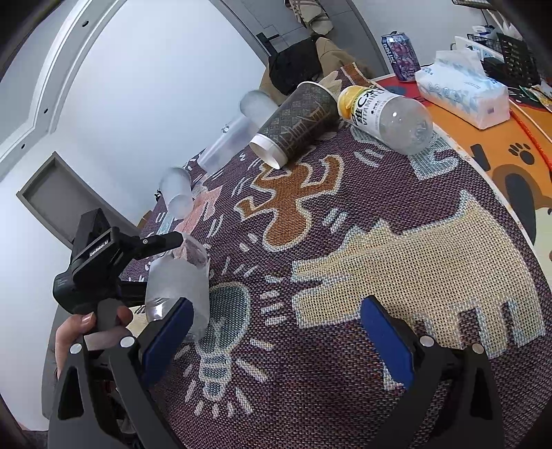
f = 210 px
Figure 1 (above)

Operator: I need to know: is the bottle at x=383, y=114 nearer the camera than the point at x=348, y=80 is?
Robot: yes
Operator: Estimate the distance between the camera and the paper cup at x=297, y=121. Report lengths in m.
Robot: 0.263
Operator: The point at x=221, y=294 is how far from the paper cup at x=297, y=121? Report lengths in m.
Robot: 0.244
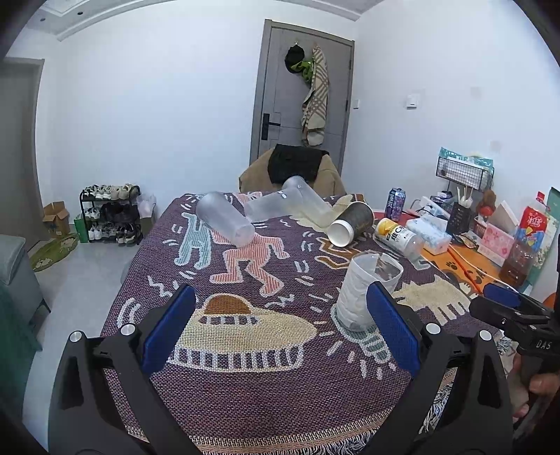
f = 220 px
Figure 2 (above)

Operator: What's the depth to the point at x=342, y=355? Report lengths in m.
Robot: 0.233
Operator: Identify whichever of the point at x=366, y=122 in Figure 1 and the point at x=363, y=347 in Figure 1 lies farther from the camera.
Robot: point at x=366, y=122 in Figure 1
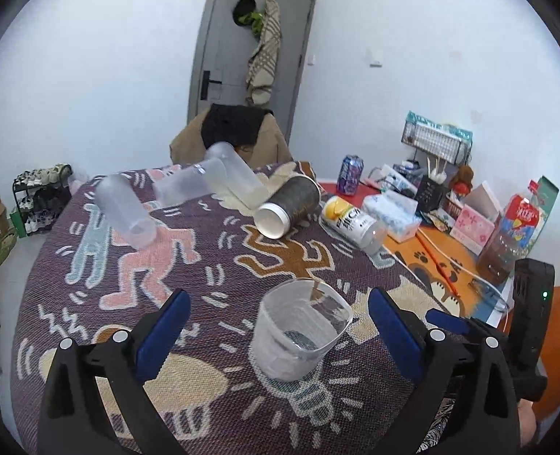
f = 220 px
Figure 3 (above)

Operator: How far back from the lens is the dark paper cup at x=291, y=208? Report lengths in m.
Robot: 0.387
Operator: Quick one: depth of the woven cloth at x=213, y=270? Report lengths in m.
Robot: 0.312
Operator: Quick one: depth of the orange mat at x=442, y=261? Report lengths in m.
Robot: 0.443
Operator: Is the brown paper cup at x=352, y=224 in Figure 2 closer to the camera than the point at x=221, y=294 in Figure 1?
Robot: no
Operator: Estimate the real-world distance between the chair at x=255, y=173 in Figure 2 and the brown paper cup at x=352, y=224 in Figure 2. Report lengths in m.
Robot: 0.850
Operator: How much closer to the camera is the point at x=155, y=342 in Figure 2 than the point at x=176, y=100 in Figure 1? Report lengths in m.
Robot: 1.352
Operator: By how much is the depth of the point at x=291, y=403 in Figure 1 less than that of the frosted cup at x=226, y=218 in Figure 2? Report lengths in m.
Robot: 0.341
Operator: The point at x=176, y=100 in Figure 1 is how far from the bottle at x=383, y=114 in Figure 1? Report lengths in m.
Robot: 1.909
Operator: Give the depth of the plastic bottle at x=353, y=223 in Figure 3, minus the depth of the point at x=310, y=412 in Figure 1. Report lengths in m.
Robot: 0.295
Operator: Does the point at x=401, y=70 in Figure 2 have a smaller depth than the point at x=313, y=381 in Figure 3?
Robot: no
